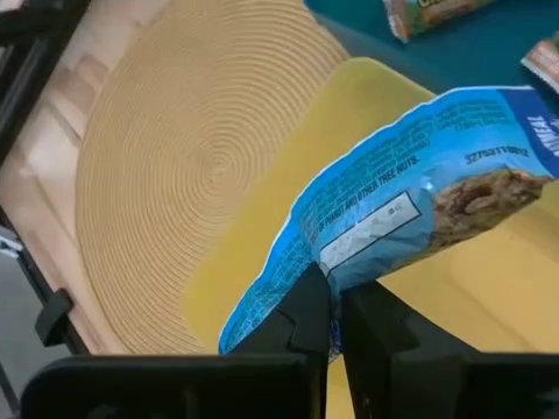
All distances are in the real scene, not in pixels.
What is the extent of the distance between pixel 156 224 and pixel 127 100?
132 millimetres

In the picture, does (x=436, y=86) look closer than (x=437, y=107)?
No

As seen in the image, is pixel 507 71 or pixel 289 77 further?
pixel 289 77

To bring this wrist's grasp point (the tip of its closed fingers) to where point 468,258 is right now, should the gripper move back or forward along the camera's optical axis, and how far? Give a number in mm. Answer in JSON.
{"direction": "forward", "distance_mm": 116}

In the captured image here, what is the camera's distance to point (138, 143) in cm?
36.4

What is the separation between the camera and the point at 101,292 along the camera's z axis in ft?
1.20

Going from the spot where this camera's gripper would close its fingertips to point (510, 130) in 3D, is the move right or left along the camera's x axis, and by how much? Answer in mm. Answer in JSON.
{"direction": "right", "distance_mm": 30}

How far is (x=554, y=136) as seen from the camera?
0.07 meters

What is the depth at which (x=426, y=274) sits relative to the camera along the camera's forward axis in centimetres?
23.4

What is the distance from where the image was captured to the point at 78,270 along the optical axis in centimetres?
38.6

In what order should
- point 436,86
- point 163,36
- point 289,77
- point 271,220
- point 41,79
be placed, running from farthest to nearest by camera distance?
point 41,79 → point 163,36 → point 289,77 → point 436,86 → point 271,220

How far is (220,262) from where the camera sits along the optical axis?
0.23m

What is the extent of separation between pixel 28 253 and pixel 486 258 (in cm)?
45.6

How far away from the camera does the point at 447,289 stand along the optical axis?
228mm

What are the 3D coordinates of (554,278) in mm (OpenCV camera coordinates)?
(154, 39, 203)

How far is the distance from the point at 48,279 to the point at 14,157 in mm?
165

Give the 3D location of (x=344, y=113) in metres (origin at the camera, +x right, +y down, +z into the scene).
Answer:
(0.035, -0.052, 0.203)

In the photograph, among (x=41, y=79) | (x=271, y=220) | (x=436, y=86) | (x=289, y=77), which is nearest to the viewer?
(x=271, y=220)

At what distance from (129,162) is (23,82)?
0.20 m

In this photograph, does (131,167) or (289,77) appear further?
(131,167)

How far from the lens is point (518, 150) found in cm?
6.7

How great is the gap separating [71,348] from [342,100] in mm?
360

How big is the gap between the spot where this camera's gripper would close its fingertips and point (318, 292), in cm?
2.6

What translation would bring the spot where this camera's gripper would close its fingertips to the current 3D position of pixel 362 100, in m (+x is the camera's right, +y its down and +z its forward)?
(0.030, -0.078, 0.092)

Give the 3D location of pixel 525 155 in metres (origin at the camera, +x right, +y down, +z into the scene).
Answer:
(0.044, -0.010, 0.066)

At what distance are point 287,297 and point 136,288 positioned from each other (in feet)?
0.99

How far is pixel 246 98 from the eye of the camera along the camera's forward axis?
0.31m
